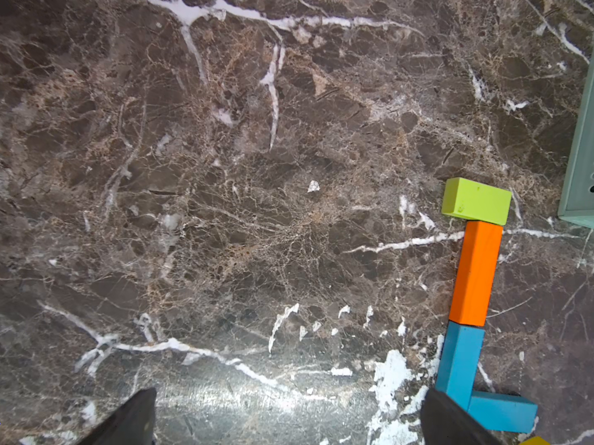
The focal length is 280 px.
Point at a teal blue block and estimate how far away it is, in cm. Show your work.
Pixel: (462, 338)
Endpoints: (440, 361), (477, 369)
Size in the image = sqrt((477 - 440)^2 + (369 - 361)^2) = 38 px
True size ≈ 3.5 cm
Depth = focal length * true size / size in the image = 280 * 3.5 / 38 = 25.8 cm
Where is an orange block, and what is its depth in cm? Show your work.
Pixel: (482, 234)
Endpoints: (465, 324), (485, 222)
Size in the image = sqrt((485 - 465)^2 + (324 - 222)^2) = 104 px
True size ≈ 8.9 cm
Depth = focal length * true size / size in the image = 280 * 8.9 / 104 = 24.0 cm
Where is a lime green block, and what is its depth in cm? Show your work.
Pixel: (471, 201)
Endpoints: (472, 219), (480, 183)
Size in the image = sqrt((480 - 472)^2 + (219 - 183)^2) = 37 px
True size ≈ 3.1 cm
Depth = focal length * true size / size in the image = 280 * 3.1 / 37 = 23.5 cm
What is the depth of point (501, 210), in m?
0.256
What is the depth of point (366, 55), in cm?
22.7
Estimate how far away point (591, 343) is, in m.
0.325
